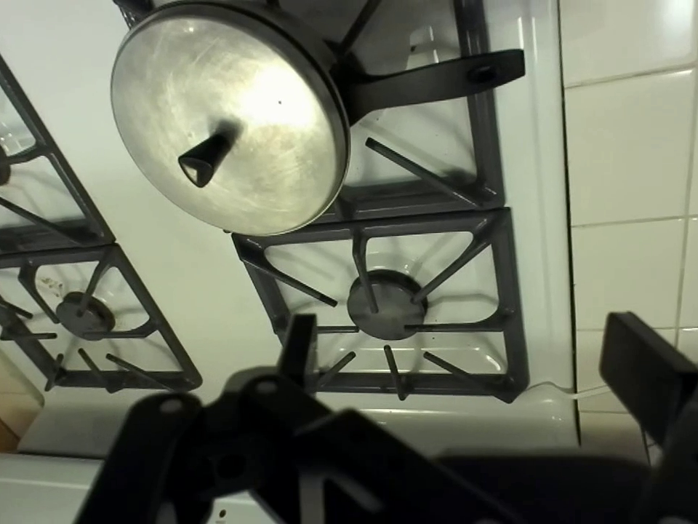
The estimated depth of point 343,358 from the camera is 23.1in.
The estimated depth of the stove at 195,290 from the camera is 23.6in.
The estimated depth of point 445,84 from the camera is 12.4in.
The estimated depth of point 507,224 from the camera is 17.2in.
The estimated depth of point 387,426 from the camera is 25.0in.
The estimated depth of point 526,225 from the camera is 17.2in.
